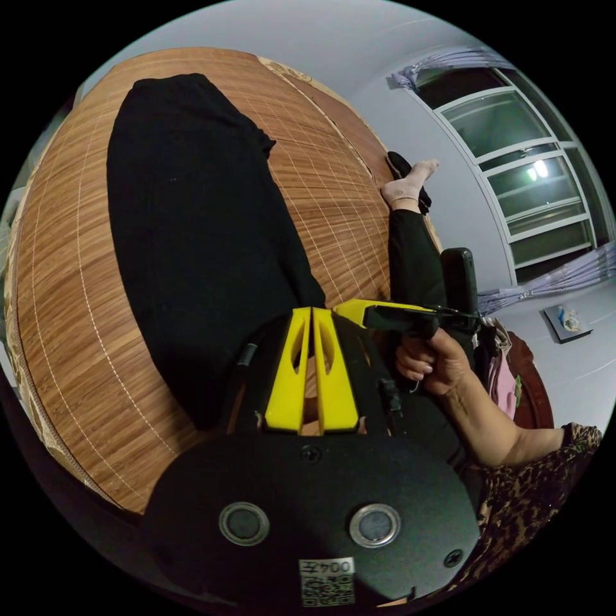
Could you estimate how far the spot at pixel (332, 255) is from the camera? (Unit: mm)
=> 272 mm.
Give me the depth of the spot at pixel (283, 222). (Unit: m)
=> 0.197 m.
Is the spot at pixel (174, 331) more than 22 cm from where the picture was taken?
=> No.
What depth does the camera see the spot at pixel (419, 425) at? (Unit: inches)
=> 8.9 in.
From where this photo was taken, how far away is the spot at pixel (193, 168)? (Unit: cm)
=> 13.6 cm.
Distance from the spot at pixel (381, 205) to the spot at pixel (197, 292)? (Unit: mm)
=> 538 mm.
